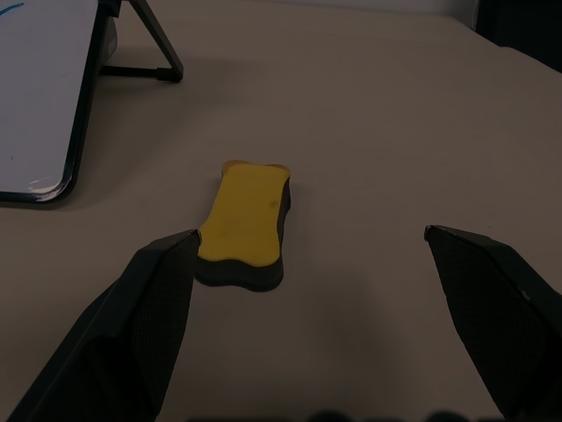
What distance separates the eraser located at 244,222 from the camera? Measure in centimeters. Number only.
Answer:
16.1
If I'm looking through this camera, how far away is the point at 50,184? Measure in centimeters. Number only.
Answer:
17.3
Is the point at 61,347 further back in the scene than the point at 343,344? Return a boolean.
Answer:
False
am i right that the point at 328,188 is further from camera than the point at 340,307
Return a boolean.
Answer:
True
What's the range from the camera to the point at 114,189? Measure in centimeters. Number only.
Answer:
19.6
